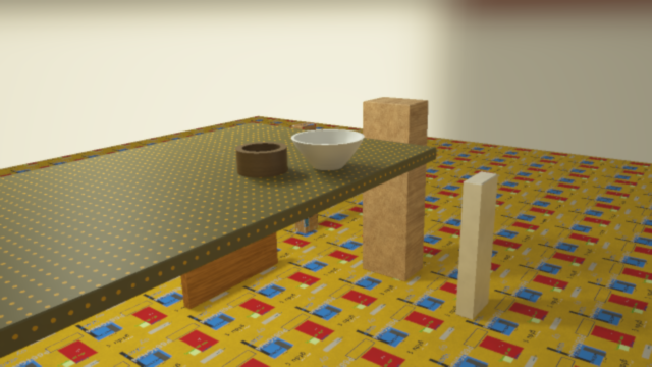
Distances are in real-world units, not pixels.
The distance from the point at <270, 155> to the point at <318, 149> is 9.1cm.
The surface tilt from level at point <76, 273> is 0°.
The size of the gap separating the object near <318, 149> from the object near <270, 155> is 1.5cm.
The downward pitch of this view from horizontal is 17°.
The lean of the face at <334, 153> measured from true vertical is 33°.
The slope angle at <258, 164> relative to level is 90°.
